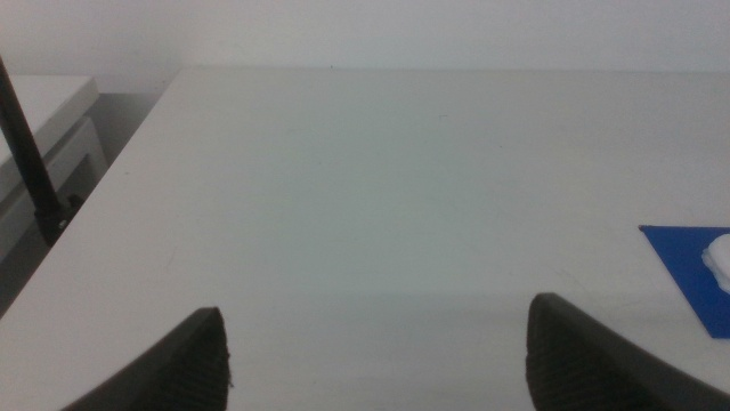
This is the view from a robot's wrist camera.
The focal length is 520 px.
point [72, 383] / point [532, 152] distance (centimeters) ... 37.5
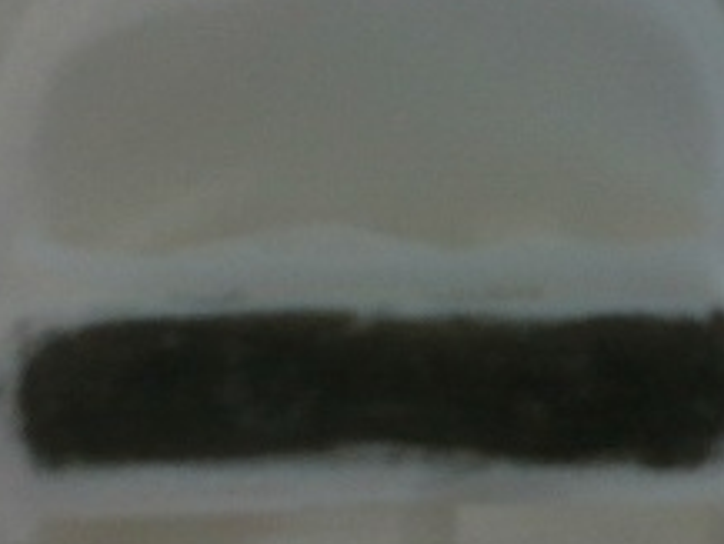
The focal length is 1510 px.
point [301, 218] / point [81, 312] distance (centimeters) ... 1.7
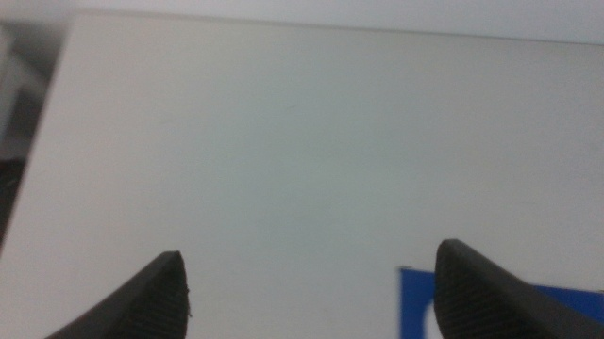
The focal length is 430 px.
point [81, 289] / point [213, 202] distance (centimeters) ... 15.4
